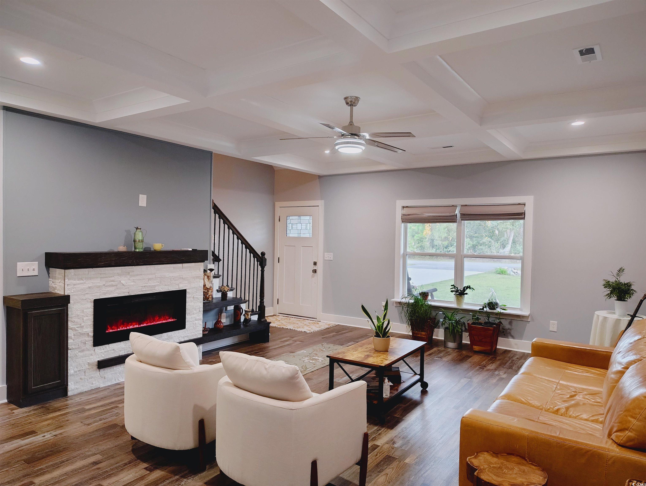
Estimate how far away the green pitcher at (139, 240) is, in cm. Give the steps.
Edges: (138, 226), (138, 251)
Actual span ≈ 26.4 cm
Span in pixels = 251 - 226 = 25 px
Focal length ≈ 450 px
Distance from the camera = focal length * actual span / span in pixels = 450 * 26.4 / 25 = 475.2 cm
